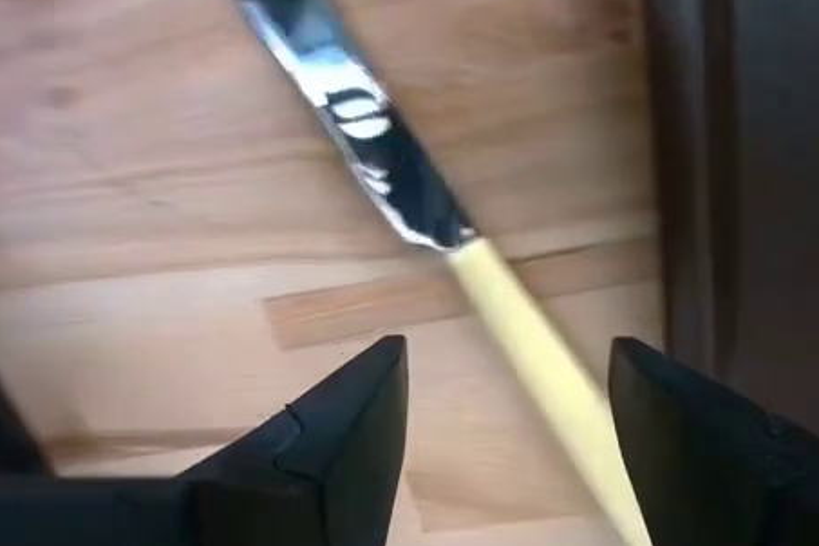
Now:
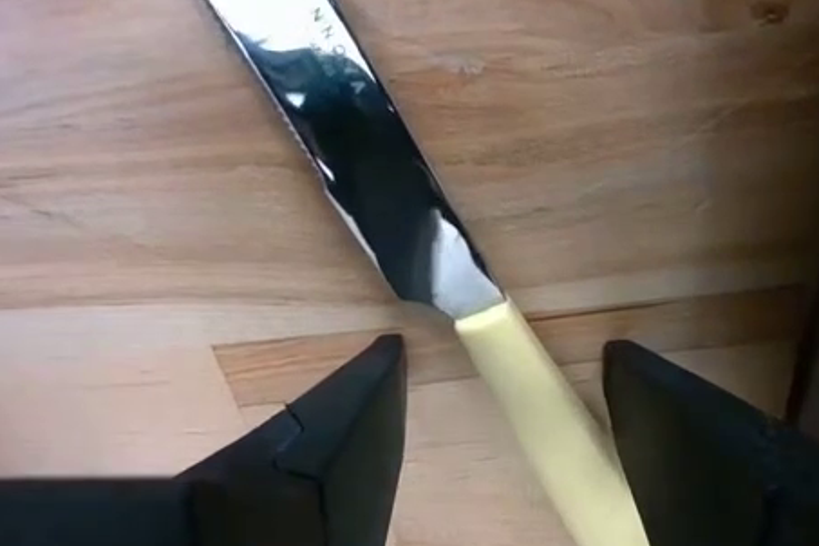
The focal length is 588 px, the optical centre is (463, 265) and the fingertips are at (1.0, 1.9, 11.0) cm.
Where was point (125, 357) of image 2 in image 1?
[200, 311]
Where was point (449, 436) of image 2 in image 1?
[450, 368]
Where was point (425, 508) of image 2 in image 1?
[433, 440]
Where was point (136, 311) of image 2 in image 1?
[211, 274]
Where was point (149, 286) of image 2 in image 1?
[221, 253]
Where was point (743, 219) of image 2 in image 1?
[629, 180]
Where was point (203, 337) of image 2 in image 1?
[257, 292]
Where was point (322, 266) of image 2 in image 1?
[346, 230]
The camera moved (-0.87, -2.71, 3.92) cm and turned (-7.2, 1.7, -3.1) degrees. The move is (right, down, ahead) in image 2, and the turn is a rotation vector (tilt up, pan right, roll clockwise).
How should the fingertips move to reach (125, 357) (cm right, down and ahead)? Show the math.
Match in image 1: (200, 311)
Lens distortion: small
With the camera's turn undone = (200, 311) rotated by (7.2, -1.7, 3.1) degrees = (179, 222)
Parallax in y = 222 − 357 = -135 px
Pixels from centre = 222 − 265 = -43 px
Depth = (focal length × move down − pixels from centre × move ahead) / parallax = (588 × (-2.71) − (-43) × 3.92) / (-135) = (-1593.48 − (-168.56)) / (-135) = -1424.92 / (-135) = 10.6 cm
Right of the camera = (x − centre x) × depth / focal length = (125 − 463) × 10.6 / 588 = -6.1 cm
Down from the camera = (y − centre y) × depth / focal length = (357 − 265) × 10.6 / 588 = 1.7 cm
From the fingertips = (right, down, depth) − fingertips = (-6.1, 1.7, 10.6) − (1.0, 1.9, 11.0) = (-7.1, -0.2, -0.4) cm
Between the fingers? no
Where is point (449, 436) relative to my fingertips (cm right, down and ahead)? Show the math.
Match in image 1: (450, 368)
Lens distortion: small
With the camera's turn undone = (450, 368) rotated by (7.2, -1.7, 3.1) degrees = (429, 292)
Parallax in y = 292 − 436 = -144 px
Pixels from centre = 292 − 265 = 27 px
Depth = (focal length × move down − pixels from centre × move ahead) / parallax = (588 × (-2.71) − 27 × 3.92) / (-144) = (-1593.48 − 105.84) / (-144) = -1699.32 / (-144) = 11.8 cm
Right of the camera = (x − centre x) × depth / focal length = (449 − 463) × 11.8 / 588 = -0.3 cm
Down from the camera = (y − centre y) × depth / focal length = (436 − 265) × 11.8 / 588 = 3.4 cm
From the fingertips = (right, down, depth) − fingertips = (-0.3, 3.4, 11.8) − (1.0, 1.9, 11.0) = (-1.3, 1.5, 0.8) cm
Between the fingers? maybe
